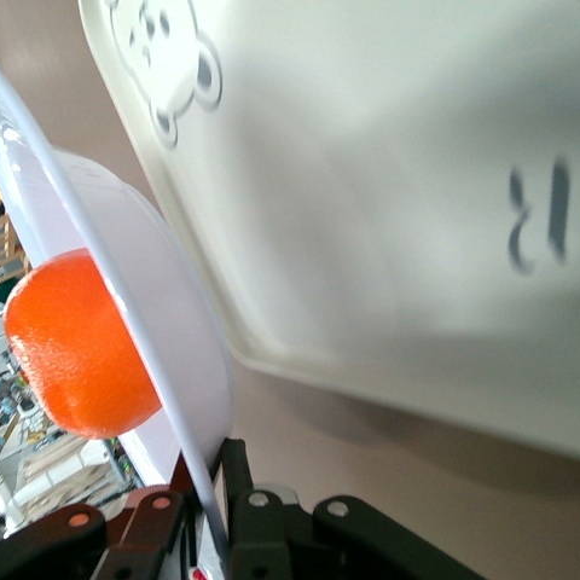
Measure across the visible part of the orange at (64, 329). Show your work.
True span ≈ 6.0 cm
Opposite edges: (36, 269), (115, 433)
Span in the image = √((115 - 36)² + (433 - 269)²) = 182 px
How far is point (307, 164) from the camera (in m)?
0.198
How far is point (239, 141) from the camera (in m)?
0.232
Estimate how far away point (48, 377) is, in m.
0.142
